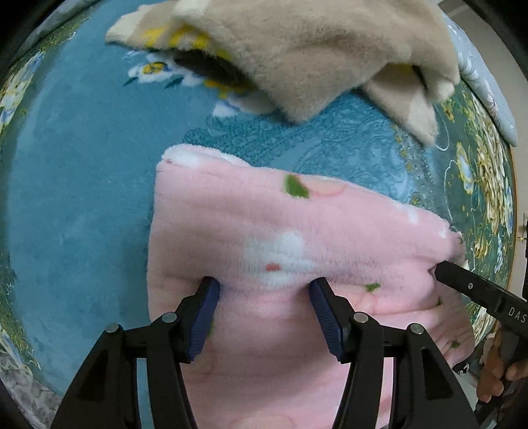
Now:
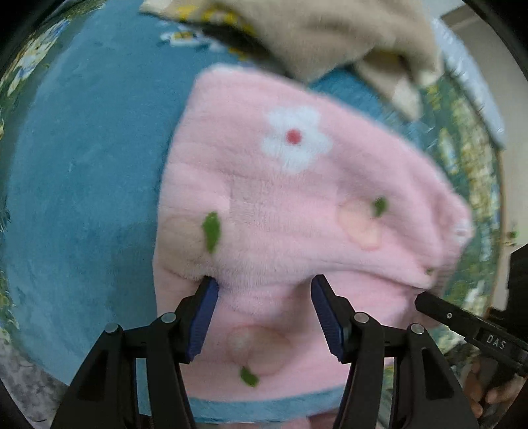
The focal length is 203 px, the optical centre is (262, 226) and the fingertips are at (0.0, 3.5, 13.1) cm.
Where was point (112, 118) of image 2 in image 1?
[91, 187]
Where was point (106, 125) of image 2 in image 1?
[86, 196]
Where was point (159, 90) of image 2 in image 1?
[132, 150]
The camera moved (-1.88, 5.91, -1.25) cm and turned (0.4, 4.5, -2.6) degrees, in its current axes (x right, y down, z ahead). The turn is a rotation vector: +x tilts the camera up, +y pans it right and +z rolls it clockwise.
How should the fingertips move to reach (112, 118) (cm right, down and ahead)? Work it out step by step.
Same point in image 1: (91, 187)
Lens distortion: too large to triangulate
Depth ≈ 13.0 cm
Right of the camera ≈ -14.0 cm
Down from the camera ≈ -10.1 cm
From the fingertips = (right, down, depth) - fingertips = (-14.0, -10.1, 13.0) - (0.0, 3.5, 13.1) = (-14.0, -13.6, -0.1) cm
Between the fingers? no
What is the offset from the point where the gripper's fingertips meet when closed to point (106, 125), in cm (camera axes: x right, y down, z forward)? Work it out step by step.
Same point in image 1: (86, 196)
Lens distortion: too large to triangulate
Depth ≈ 12.9 cm
Right of the camera ≈ -14.5 cm
Down from the camera ≈ -9.5 cm
From the fingertips = (right, down, depth) - fingertips = (-14.5, -9.5, 12.9) - (0.0, 3.5, 13.1) = (-14.5, -13.0, -0.2) cm
Between the fingers? no
